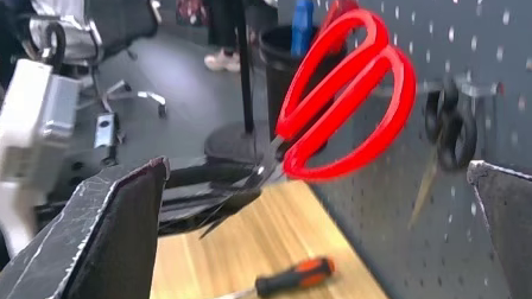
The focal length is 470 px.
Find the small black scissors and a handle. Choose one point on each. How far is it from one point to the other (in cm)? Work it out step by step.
Small black scissors: pixel (449, 122), depth ≈ 30.3 cm
Handle: pixel (315, 271), depth ≈ 49.6 cm
Gap across the image ≈ 17.5 cm
Depth gap = 49.6 − 30.3 = 19.3 cm
Distance = √(gap across the image² + depth gap²) = √(17.5² + 19.3²) = 26.1 cm
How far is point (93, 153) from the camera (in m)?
0.28
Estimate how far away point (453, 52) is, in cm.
32.3
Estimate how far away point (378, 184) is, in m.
0.48
